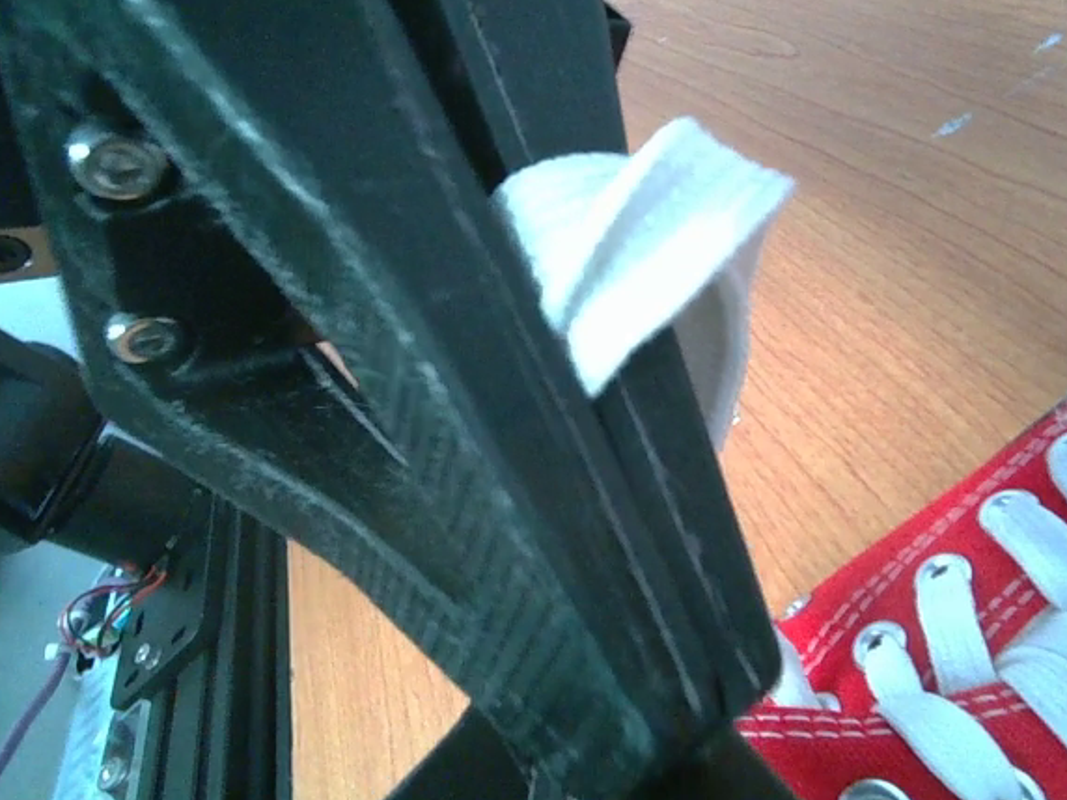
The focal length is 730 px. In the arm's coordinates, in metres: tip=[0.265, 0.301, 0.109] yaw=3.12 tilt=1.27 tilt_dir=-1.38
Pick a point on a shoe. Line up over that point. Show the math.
Shoe: at (987, 661)
Going straight down, the gripper lands at: (592, 619)
Gap right in the image: about 0.039 m
Gap up in the image: about 0.001 m
Image right, in the arm's axes = (cos(yaw), sin(yaw)) = (cos(3.12), sin(3.12)) = (-1.000, 0.022)
Image up, in the arm's axes = (-sin(yaw), cos(yaw)) = (-0.022, -1.000)
Move = gap right * image right + gap up * image up = 0.039 * (-1.000, 0.022) + 0.001 * (-0.022, -1.000) = (-0.039, 0.000) m
Target = tip + move = (0.265, 0.301) + (-0.039, 0.000) = (0.226, 0.301) m
Distance to move = sqrt((-0.039)^2 + 0.000^2) = 0.039 m
Lined up already (within 0.02 m)? 0.039 >= 0.02, so no
